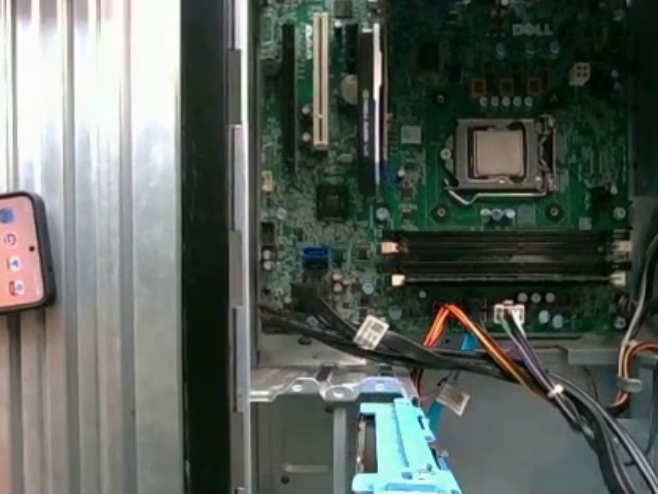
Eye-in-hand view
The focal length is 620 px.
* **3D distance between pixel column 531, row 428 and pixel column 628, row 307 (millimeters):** 105
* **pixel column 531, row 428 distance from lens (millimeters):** 414
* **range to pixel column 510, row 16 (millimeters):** 418
